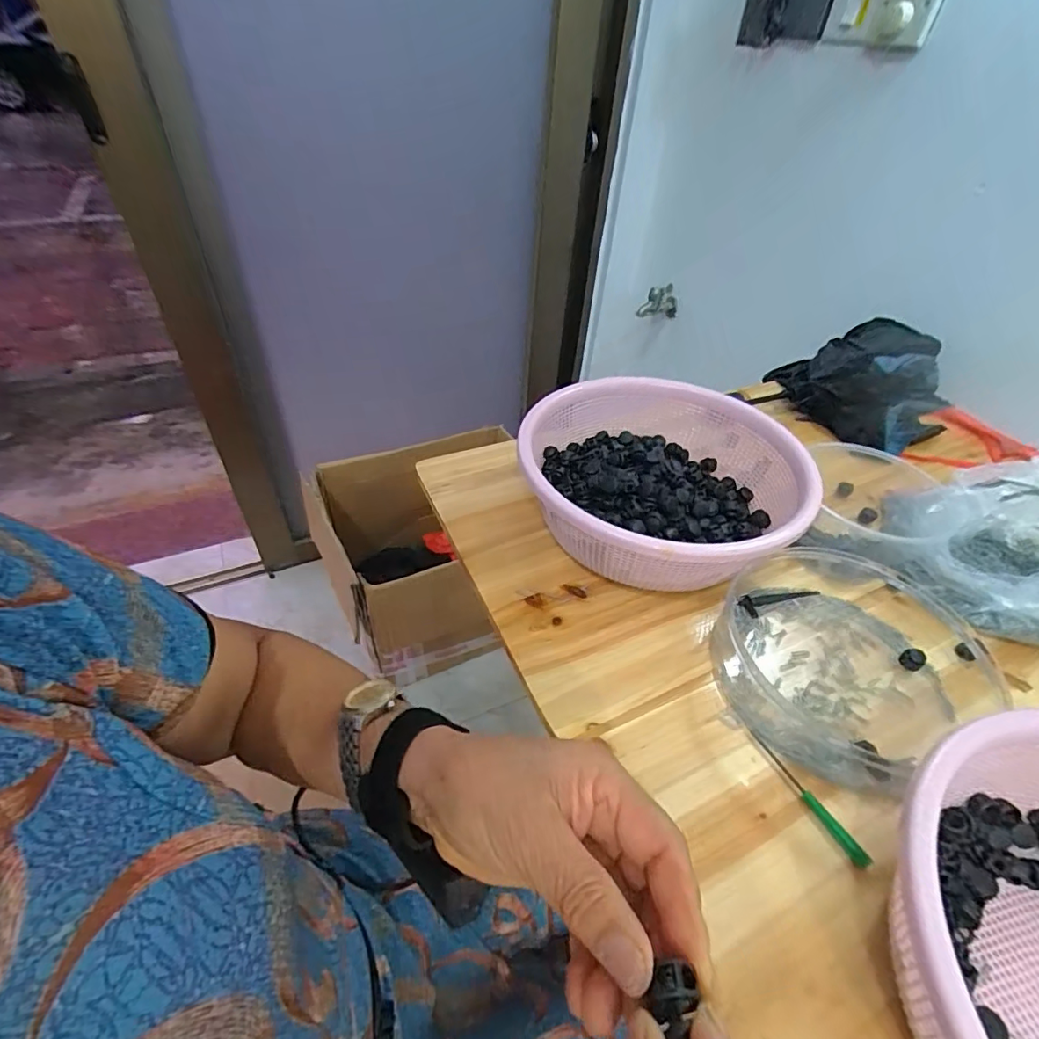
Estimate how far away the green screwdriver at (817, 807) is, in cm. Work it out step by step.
Opposite edges: (752, 735), (868, 868)
Real span parallel to the image plane ~ 12.5 cm
Span in the image = sqrt((868 - 752)**2 + (868 - 735)**2) = 176 px
Focal length ~ 520 px
Depth = focal length * real span / span in the image = 520 * 12.5 / 176 = 36.9 cm
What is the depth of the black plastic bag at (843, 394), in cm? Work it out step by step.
Opposite edges: (763, 381), (938, 381)
Real span parallel to the image plane ~ 24.9 cm
Span in the image = 938 - 763 = 175 px
Depth = focal length * real span / span in the image = 520 * 24.9 / 175 = 74.0 cm
